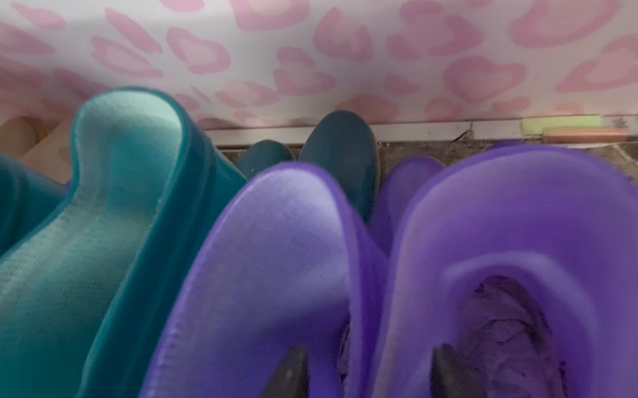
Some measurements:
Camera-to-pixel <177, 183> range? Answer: 114 mm
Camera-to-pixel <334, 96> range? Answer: 382 mm
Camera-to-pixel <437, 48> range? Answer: 287 mm
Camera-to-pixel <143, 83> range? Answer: 419 mm
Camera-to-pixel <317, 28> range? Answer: 291 mm
